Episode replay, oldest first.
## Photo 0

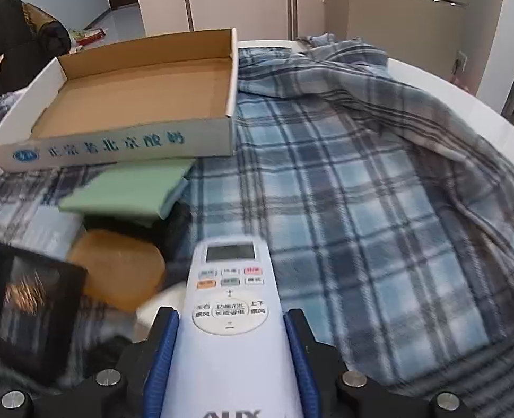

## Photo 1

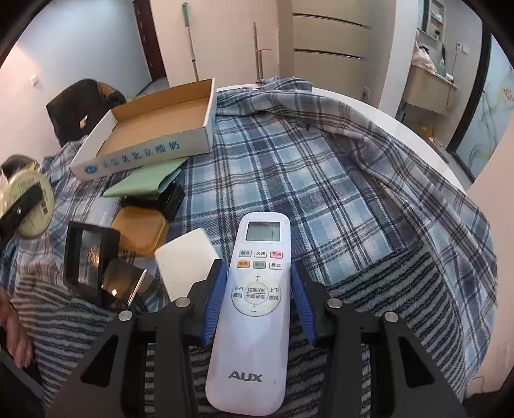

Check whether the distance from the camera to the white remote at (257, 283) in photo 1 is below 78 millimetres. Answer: No.
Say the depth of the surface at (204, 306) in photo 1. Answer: 76 millimetres.
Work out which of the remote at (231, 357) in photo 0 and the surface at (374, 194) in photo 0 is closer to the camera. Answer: The remote at (231, 357) in photo 0.
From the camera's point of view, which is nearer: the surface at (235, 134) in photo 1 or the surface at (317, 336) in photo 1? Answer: The surface at (317, 336) in photo 1.
